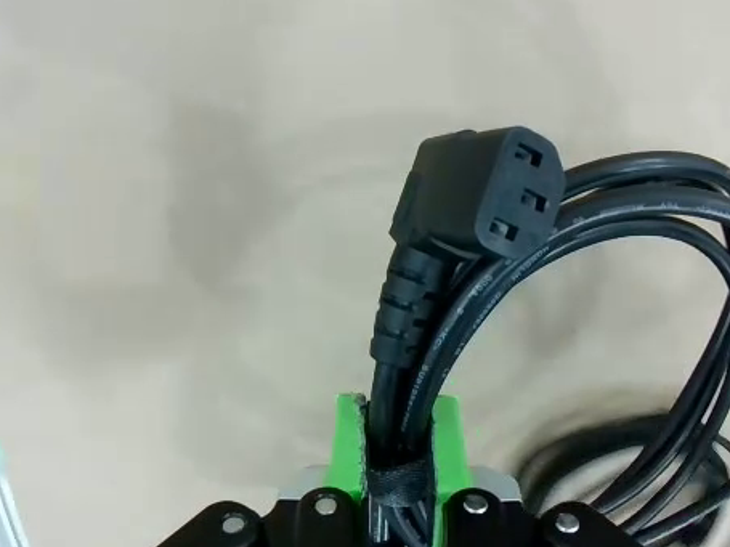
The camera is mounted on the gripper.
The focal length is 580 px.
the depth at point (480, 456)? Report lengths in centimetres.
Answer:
26.5
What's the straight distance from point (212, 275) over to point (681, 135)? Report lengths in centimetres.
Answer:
20.1
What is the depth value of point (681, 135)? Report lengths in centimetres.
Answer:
20.9
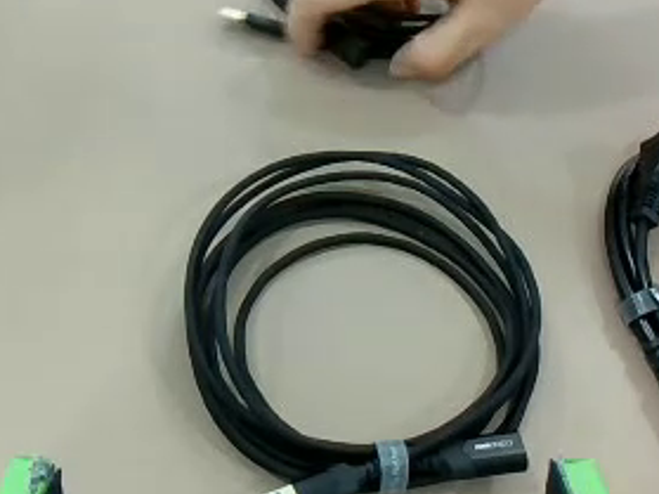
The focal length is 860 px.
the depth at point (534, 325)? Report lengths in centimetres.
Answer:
35.4
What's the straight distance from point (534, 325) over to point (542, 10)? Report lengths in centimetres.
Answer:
23.3
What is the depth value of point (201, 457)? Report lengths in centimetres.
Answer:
32.0
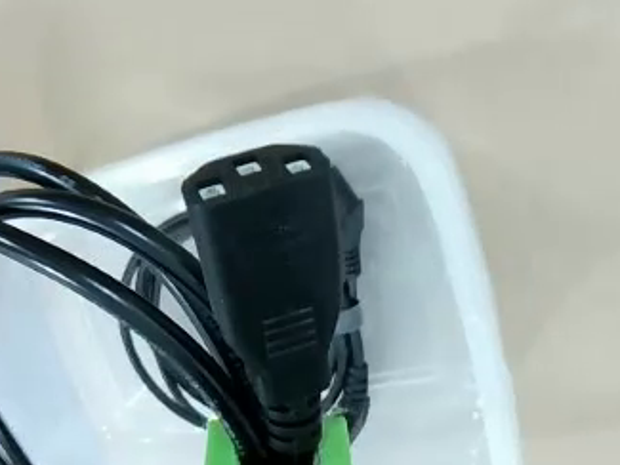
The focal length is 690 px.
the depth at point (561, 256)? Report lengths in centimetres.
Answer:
34.5
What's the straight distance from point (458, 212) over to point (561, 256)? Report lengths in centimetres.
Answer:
12.3
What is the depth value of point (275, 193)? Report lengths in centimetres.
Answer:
10.4
